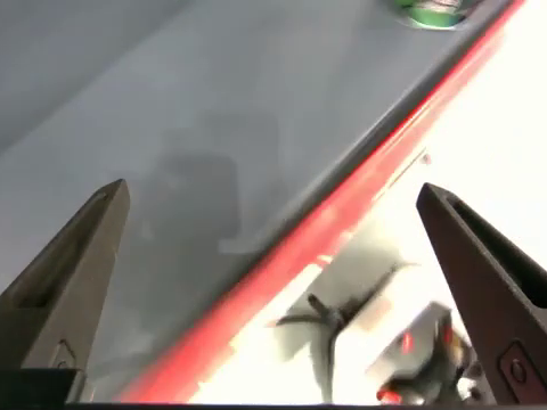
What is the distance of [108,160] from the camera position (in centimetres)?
19.5

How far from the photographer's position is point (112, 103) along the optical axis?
205 mm

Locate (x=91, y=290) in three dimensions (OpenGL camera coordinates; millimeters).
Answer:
(-47, -22, -93)

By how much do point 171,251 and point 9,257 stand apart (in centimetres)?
8.2

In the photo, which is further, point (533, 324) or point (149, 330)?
point (149, 330)

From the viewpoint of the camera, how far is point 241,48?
22.0 cm

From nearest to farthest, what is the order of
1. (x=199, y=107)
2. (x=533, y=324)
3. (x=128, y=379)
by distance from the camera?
1. (x=533, y=324)
2. (x=128, y=379)
3. (x=199, y=107)

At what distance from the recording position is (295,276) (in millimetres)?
216

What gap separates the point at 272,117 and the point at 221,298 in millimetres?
101

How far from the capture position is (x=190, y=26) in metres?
0.22

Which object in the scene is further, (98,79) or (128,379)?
(98,79)

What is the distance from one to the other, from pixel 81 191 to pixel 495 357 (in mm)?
187

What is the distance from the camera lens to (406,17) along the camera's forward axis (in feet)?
0.76

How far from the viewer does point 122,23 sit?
22.2 centimetres

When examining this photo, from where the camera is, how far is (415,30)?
0.747 ft

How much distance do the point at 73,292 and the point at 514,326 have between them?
0.327ft

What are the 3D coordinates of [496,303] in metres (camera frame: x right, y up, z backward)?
(0.053, -0.023, -0.091)

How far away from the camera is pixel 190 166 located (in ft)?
0.65

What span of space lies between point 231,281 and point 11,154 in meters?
0.14

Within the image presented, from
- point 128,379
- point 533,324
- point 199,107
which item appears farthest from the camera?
point 199,107

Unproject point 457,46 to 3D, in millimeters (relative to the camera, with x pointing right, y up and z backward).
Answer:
(108, 94, -228)

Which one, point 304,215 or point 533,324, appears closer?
point 533,324
